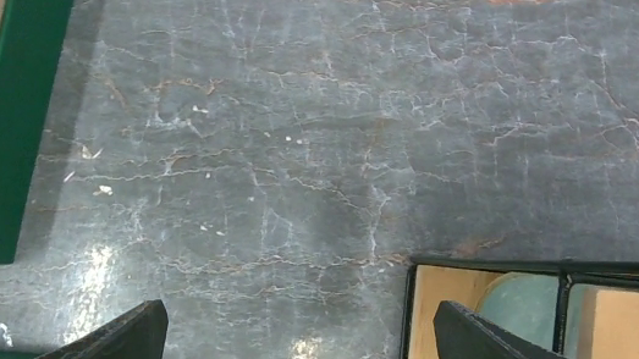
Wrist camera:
the box located at (x=16, y=111) sideways correction = 15.5 cm left.
fingertip approach distance the box located at (x=16, y=111) = 14.4 cm.
